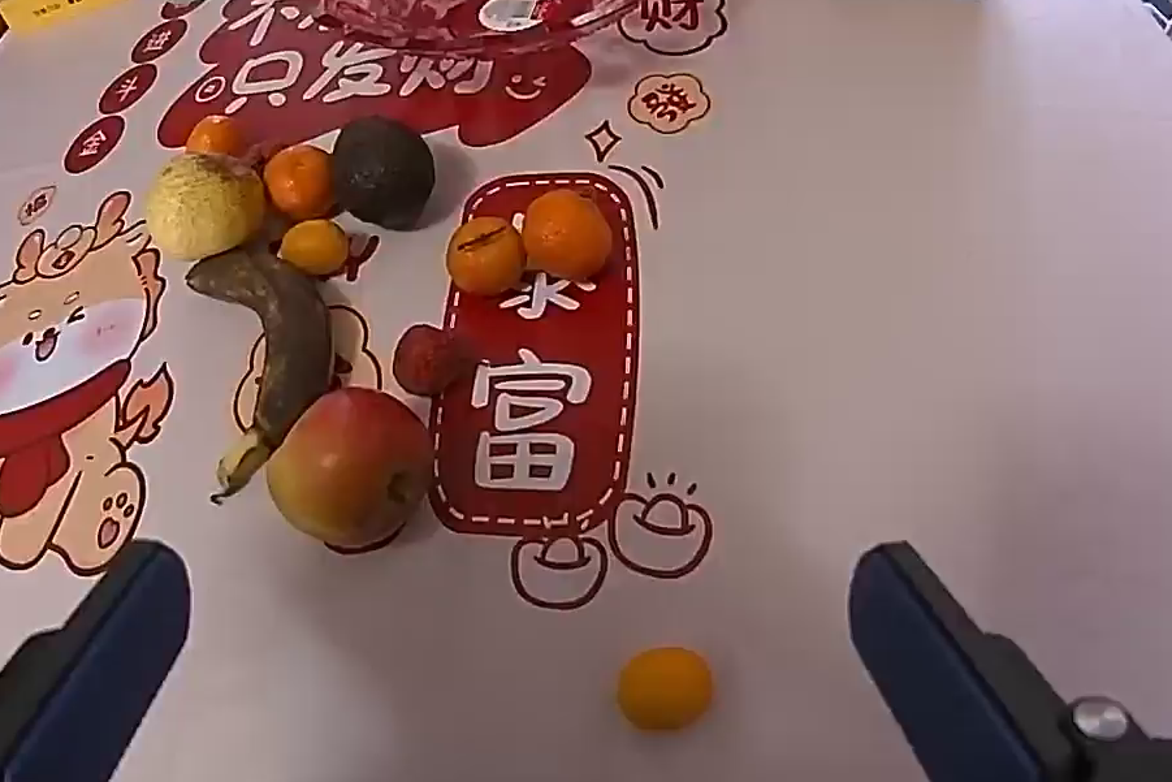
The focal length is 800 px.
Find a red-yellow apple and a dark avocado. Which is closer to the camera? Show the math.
Red-yellow apple: pixel (350, 467), depth ≈ 29.8 cm
Dark avocado: pixel (383, 173), depth ≈ 40.1 cm
Comparison: 29.8 < 40.1
Answer: red-yellow apple
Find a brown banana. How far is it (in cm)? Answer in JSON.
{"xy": [284, 345], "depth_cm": 37.0}
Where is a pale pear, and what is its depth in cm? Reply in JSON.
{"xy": [206, 202], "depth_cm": 39.9}
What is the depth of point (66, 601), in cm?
33.6
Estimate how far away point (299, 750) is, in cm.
28.4
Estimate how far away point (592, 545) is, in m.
0.319
